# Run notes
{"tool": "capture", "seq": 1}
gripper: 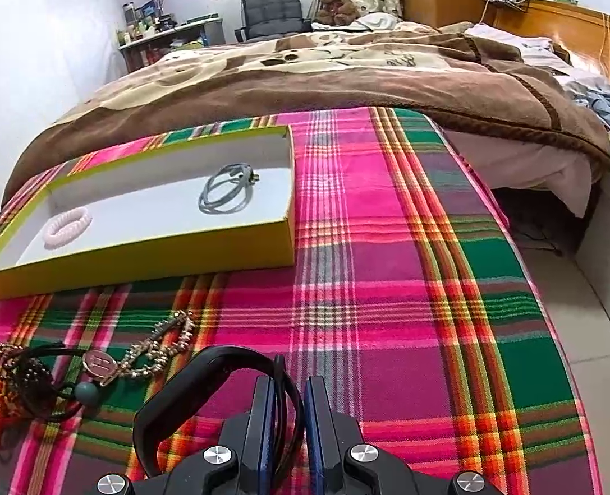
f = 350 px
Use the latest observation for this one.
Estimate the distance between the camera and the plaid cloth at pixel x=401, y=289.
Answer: 7.1 inches from the camera.
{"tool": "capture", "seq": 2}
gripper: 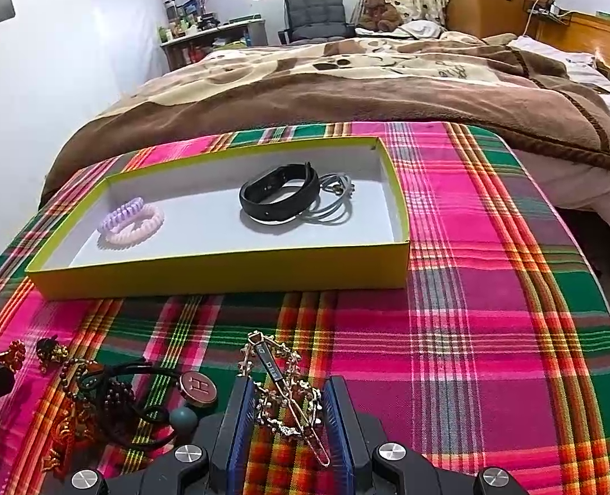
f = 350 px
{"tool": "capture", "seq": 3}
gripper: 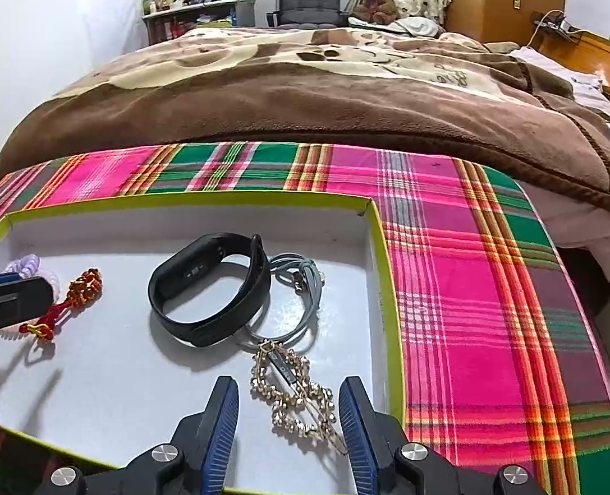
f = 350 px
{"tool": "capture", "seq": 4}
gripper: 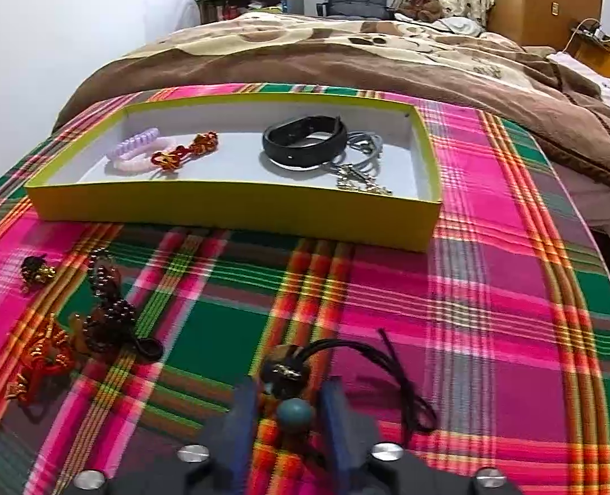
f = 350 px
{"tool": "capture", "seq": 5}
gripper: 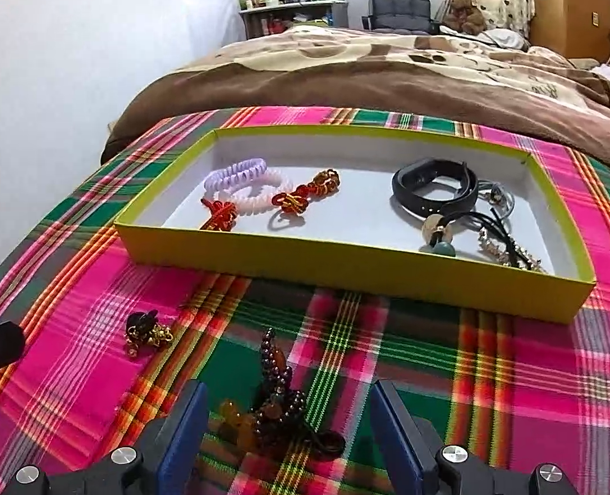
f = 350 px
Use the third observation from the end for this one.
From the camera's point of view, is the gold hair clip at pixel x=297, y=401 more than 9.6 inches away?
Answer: no
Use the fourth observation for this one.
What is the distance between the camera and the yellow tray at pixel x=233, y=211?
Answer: About 7.1 inches.
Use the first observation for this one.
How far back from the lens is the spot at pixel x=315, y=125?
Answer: 14.8 inches.
